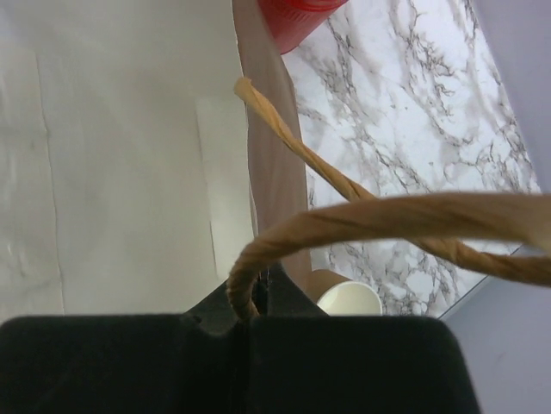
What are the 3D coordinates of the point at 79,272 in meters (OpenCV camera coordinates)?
(-0.216, 0.070, 0.365)

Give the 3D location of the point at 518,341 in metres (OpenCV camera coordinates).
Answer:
(0.351, 0.194, 0.487)

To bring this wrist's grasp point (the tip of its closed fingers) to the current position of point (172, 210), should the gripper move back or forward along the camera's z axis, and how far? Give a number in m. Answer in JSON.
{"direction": "forward", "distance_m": 0.242}

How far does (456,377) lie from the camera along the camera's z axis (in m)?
0.03

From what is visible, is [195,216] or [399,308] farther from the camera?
[399,308]

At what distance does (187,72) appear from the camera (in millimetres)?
376

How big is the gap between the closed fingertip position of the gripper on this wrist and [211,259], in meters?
0.28

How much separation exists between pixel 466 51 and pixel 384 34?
138 millimetres

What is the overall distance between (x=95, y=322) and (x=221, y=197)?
0.38 meters

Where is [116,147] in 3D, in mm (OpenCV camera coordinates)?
(-177, -68, 369)

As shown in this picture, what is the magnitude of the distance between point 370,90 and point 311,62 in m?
0.09

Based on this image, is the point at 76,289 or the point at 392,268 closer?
the point at 76,289

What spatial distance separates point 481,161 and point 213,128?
410 millimetres

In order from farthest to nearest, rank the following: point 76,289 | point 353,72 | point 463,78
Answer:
point 463,78 → point 353,72 → point 76,289

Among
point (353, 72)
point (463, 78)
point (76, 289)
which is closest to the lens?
point (76, 289)

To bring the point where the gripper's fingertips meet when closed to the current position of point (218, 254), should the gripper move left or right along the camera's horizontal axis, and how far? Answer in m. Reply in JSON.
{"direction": "left", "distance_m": 0.066}

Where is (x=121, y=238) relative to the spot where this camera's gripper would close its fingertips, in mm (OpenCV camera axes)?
(-169, 14, 228)

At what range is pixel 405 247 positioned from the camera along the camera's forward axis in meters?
0.50

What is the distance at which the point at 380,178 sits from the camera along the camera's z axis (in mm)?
469

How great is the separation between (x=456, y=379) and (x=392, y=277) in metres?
0.50

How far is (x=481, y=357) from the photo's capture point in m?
0.50

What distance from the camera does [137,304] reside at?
384 millimetres

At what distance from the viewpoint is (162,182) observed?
38.6cm

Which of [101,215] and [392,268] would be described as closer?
[101,215]

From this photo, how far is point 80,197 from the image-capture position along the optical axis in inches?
14.26

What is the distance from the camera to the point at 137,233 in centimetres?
38.1

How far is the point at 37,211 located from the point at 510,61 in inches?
25.26
